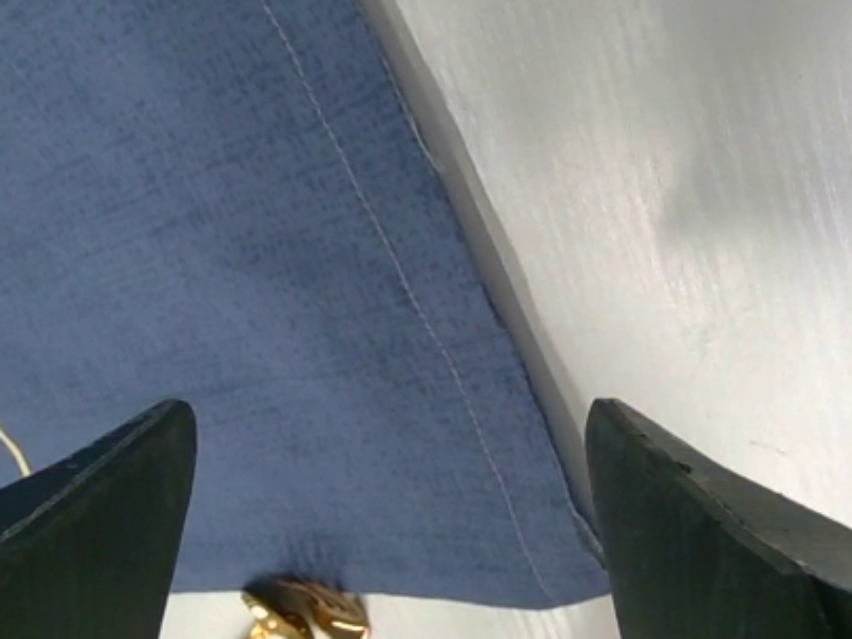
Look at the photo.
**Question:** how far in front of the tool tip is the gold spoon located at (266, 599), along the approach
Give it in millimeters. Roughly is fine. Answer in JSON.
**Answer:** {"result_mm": 32}

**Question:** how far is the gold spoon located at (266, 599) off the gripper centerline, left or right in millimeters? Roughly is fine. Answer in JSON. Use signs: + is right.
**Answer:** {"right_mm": -50}

